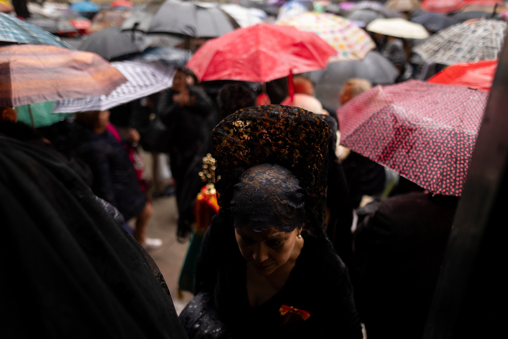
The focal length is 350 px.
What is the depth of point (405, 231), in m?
1.804
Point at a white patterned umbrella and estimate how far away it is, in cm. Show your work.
Location: (126, 91)
Edge pixels: (53, 112), (173, 68)
Size in pixels = √((173 - 53)² + (112 - 68)²) = 128 px
Actual size ≈ 83.8 cm
Distance = focal length · actual size / size in pixels = 350 · 83.8 / 128 = 229.1 cm
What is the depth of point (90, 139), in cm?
236.2
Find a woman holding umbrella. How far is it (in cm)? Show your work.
Location: (185, 123)
Edge pixels: (179, 203), (187, 71)
Size in pixels = √((187 - 179)² + (203 - 71)²) = 132 px
Actual size ≈ 117.9 cm
Distance = focal length · actual size / size in pixels = 350 · 117.9 / 132 = 312.6 cm
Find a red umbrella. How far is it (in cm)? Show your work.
Location: (260, 54)
Edge pixels: (187, 63), (332, 47)
Size in pixels = √((332 - 187)² + (63 - 47)²) = 146 px
Actual size ≈ 94.8 cm
Distance = focal length · actual size / size in pixels = 350 · 94.8 / 146 = 227.3 cm
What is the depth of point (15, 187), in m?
0.922
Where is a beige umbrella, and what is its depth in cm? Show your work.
Location: (398, 28)
Edge pixels: (367, 25), (428, 33)
Size in pixels = √((428 - 367)² + (33 - 25)²) = 62 px
Actual size ≈ 79.1 cm
Distance = focal length · actual size / size in pixels = 350 · 79.1 / 62 = 446.5 cm
